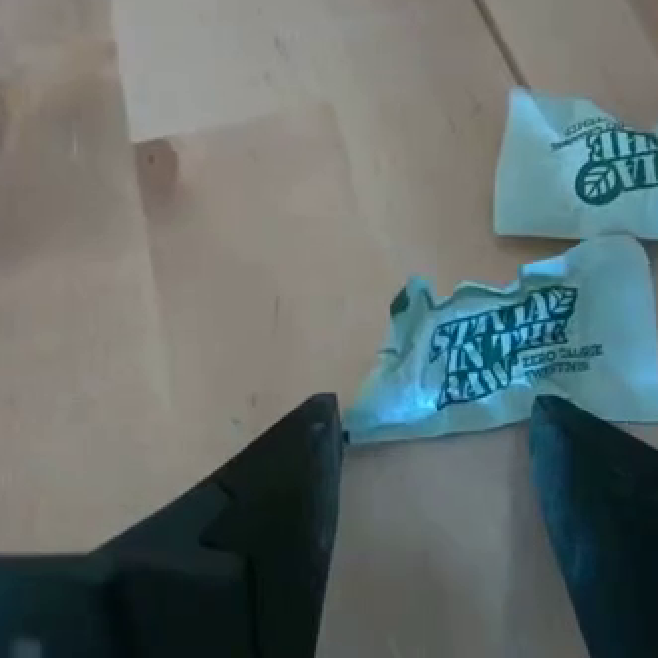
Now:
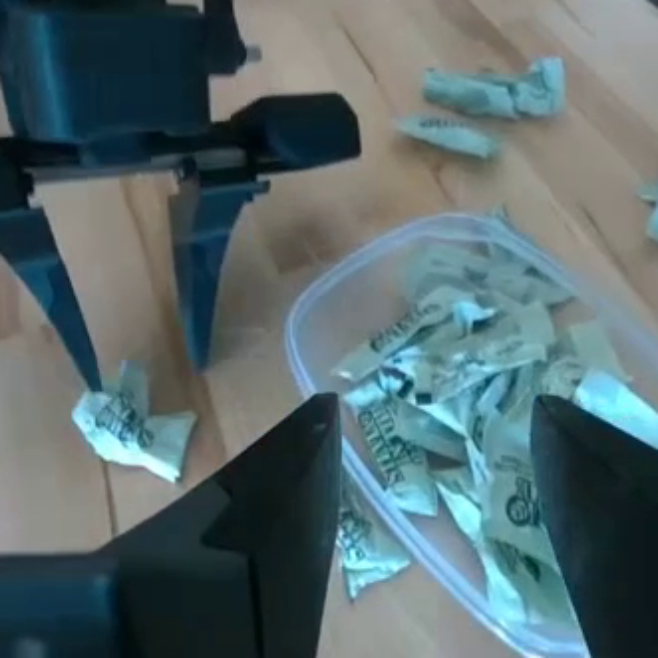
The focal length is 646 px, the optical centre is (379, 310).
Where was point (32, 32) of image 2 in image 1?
moved
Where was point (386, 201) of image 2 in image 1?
out of view
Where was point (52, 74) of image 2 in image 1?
moved
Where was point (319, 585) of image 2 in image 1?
on the gripper
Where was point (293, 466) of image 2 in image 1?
on the gripper
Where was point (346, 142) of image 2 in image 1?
moved
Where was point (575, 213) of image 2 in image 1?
out of view
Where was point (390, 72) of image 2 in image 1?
out of view
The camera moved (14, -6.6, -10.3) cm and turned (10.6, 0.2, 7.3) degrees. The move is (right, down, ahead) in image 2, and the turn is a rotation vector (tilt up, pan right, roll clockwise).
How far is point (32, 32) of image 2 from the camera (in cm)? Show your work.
Same point in image 1: it moved, so can't triangulate
Depth ≈ 15.6 cm
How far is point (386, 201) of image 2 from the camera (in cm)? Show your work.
Same point in image 1: out of view, so can't triangulate
Depth ≈ 30.9 cm
